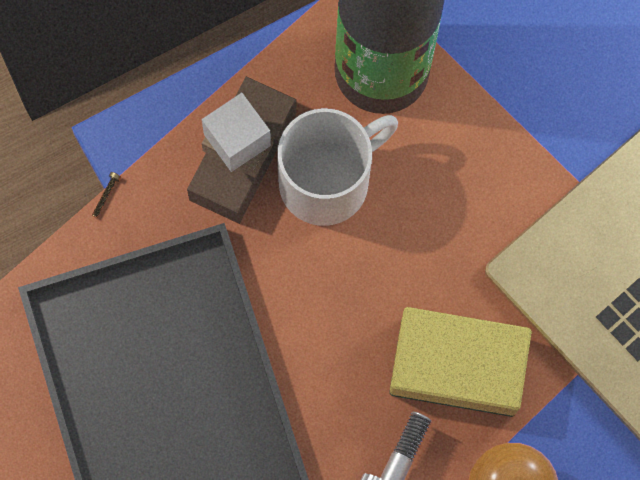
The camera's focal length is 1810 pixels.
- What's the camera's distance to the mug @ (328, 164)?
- 5.4 feet
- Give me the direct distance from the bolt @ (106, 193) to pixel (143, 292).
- 0.3 feet
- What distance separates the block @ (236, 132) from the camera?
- 5.1 feet
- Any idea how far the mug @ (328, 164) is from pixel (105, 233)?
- 0.7 feet
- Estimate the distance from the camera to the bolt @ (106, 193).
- 5.4 feet
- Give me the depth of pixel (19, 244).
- 7.5 feet
